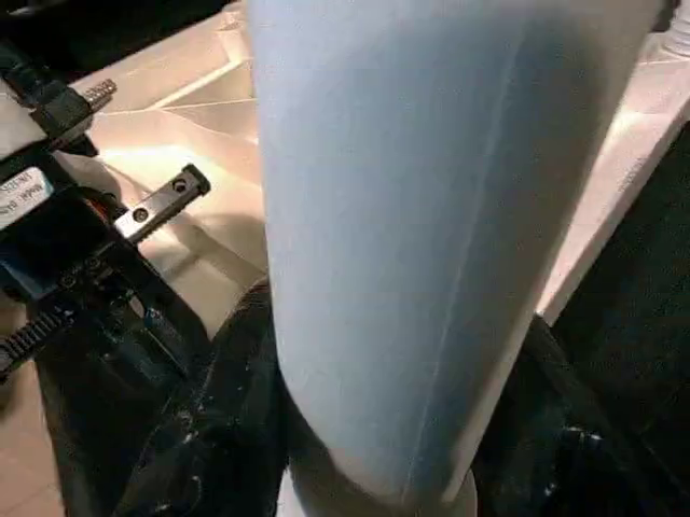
Question: what depth is the point at [551, 355] at
(in millimeters)
Answer: Roughly 72 mm.

Question: depth of the tube located at [430, 217]
(in millimeters)
If something is missing from the image, reply 'none'.
Answer: Depth: 46 mm.

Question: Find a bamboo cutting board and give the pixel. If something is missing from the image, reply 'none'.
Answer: none

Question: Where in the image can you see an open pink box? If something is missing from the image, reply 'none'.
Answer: none

